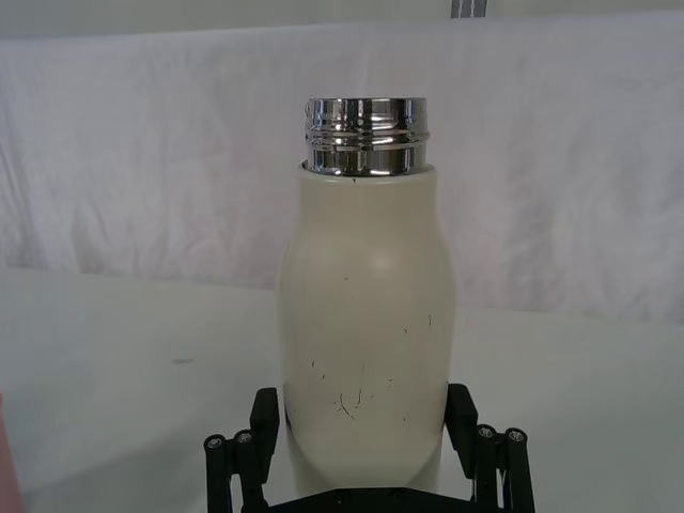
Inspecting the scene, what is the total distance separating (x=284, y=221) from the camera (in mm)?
559

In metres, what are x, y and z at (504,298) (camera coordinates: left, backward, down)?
(-0.203, -0.535, 0.045)

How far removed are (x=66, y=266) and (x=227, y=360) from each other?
1.448 feet

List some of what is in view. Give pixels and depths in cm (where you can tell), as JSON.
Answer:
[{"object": "white table", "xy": [119, 364], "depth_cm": 38.4}, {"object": "thermos", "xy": [366, 342]}]

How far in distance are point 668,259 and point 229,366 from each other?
0.50 meters

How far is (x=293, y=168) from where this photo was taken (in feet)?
1.74

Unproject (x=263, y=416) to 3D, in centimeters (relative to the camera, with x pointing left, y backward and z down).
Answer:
(3.1, -15.6, 5.7)

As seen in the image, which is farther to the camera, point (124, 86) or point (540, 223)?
point (124, 86)

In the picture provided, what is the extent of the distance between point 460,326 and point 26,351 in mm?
435

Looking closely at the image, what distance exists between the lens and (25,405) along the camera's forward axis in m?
0.33

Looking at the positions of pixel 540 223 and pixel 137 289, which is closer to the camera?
pixel 540 223

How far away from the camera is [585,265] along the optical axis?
50.1cm

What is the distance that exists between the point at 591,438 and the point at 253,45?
1.683 feet

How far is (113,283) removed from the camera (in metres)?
0.56

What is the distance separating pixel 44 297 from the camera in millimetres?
520

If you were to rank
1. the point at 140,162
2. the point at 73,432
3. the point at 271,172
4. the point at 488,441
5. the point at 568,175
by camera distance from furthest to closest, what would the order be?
1. the point at 140,162
2. the point at 271,172
3. the point at 568,175
4. the point at 73,432
5. the point at 488,441

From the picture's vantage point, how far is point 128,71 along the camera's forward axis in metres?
0.54

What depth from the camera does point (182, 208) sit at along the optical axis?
587 millimetres
